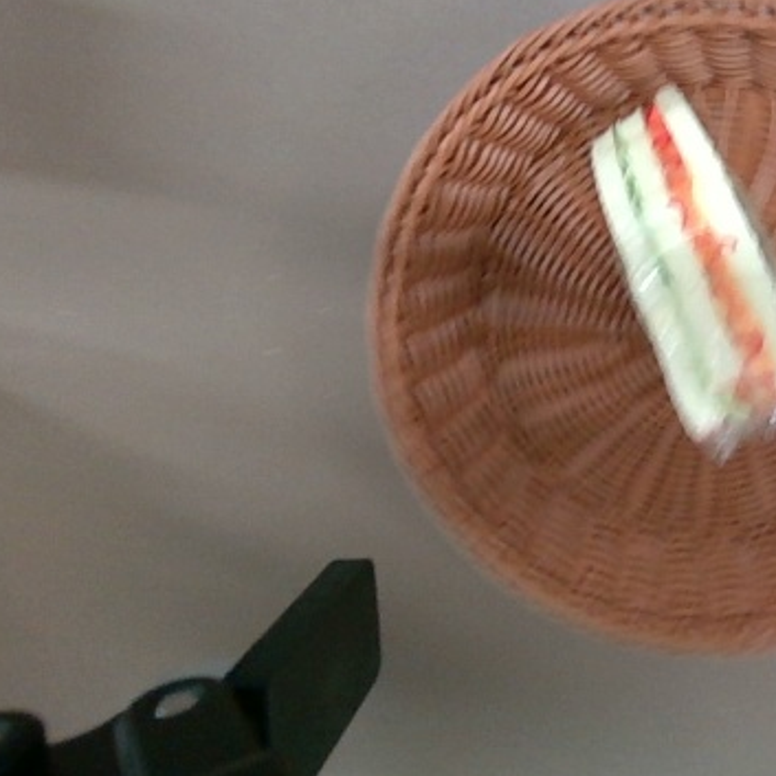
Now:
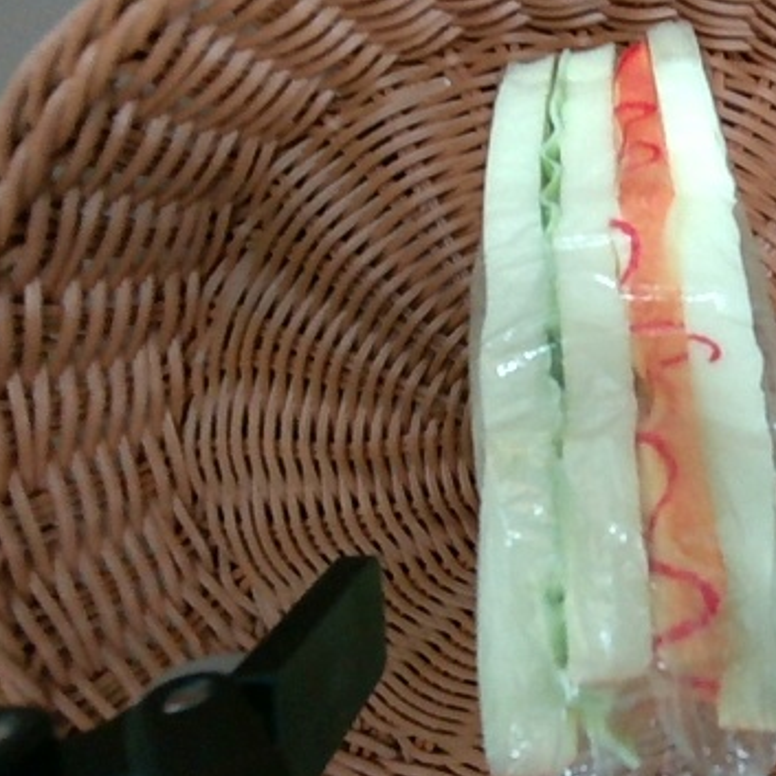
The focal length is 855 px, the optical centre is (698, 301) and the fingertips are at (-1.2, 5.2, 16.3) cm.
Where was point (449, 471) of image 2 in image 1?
[634, 367]
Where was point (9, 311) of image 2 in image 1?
[405, 352]
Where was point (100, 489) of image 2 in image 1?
[467, 434]
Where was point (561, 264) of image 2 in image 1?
[652, 231]
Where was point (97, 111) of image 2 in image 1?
[414, 242]
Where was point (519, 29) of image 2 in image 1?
[588, 116]
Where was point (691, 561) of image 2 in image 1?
[748, 330]
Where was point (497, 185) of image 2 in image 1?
[609, 205]
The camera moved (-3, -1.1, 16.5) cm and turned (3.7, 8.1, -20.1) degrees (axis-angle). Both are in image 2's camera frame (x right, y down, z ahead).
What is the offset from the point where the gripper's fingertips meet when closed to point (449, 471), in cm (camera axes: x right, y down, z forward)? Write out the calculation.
Match in image 1: (634, 367)
Lens distortion: small
Corrected for the turn = (634, 367) rotated by (-3.7, -8.1, 20.1) degrees = (483, 376)
Disparity in y = 376 − 471 = -95 px
Pixels from centre = 376 − 301 = 75 px
Depth = (focal length × move down − pixels from centre × move ahead) / disparity = (855 × (-1.1) − 75 × 16.5) / (-95) = (-940.5 − 1237.5) / (-95) = -2178 / (-95) = 22.9 cm
Right of the camera = (x − centre x) × depth / focal length = (449 − 698) × 22.9 / 855 = -6.7 cm
Down from the camera = (y − centre y) × depth / focal length = (471 − 301) × 22.9 / 855 = 4.6 cm
From the fingertips = (right, down, depth) − fingertips = (-6.7, 4.6, 22.9) − (-1.2, 5.2, 16.3) = (-5.5, -0.6, 6.6) cm
If I closed now, would that point be between the fingertips? no
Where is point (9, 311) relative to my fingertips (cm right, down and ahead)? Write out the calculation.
Match in image 1: (405, 352)
Lens distortion: small
Corrected for the turn = (405, 352) rotated by (-3.7, -8.1, 20.1) degrees = (254, 279)
Disparity in x = 254 − 9 = 245 px
Pixels from centre = 254 − 698 = -444 px
Depth = (focal length × move right − pixels from centre × move ahead) / disparity = (855 × (-3) − (-444) × 16.5) / 245 = (-2565 − (-7326)) / 245 = 4761 / 245 = 19.4 cm
Right of the camera = (x − centre x) × depth / focal length = (9 − 698) × 19.4 / 855 = -15.6 cm
Down from the camera = (y − centre y) × depth / focal length = (311 − 301) × 19.4 / 855 = 0.2 cm
From the fingertips = (right, down, depth) − fingertips = (-15.6, 0.2, 19.4) − (-1.2, 5.2, 16.3) = (-14.4, -5.0, 3.1) cm
If I closed now, would that point be between the fingertips? no
